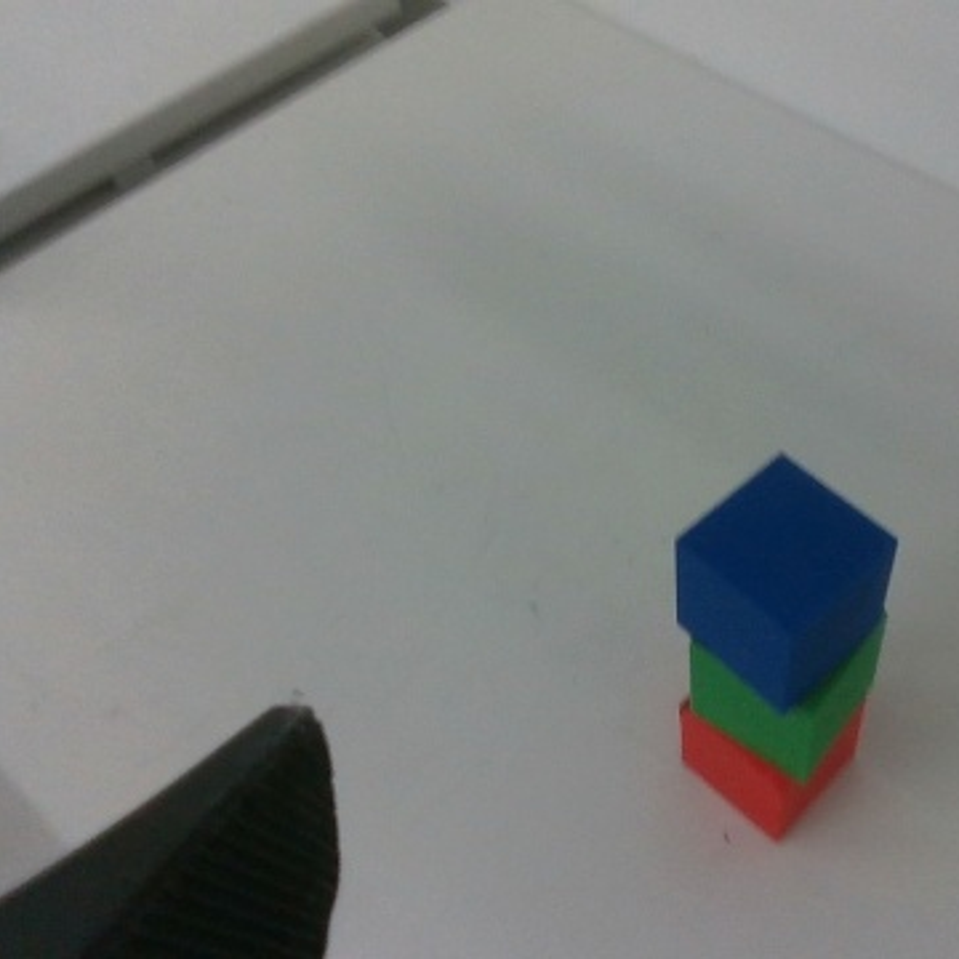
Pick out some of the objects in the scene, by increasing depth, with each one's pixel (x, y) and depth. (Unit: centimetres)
blue cube: [781, 579]; 36.5 cm
green cube: [797, 739]; 40.4 cm
red cube: [755, 787]; 44.4 cm

